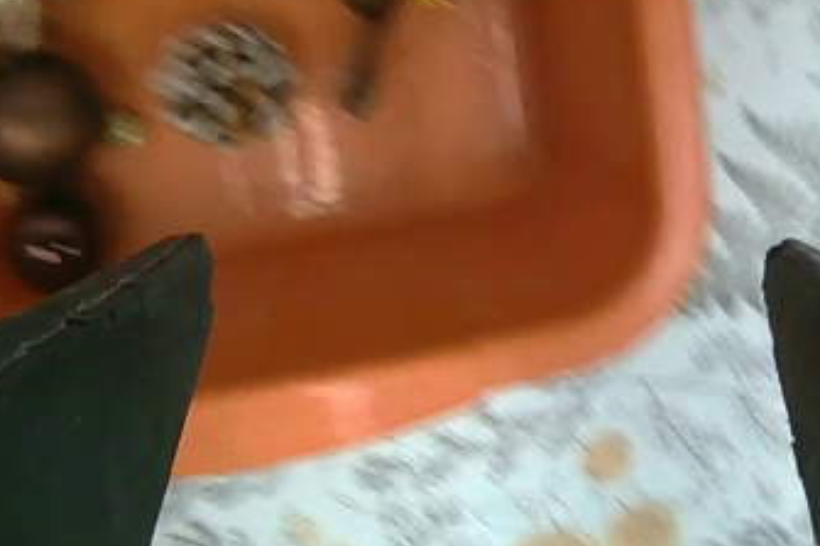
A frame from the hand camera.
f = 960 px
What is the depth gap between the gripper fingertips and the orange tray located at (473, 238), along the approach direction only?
Roughly 11 cm
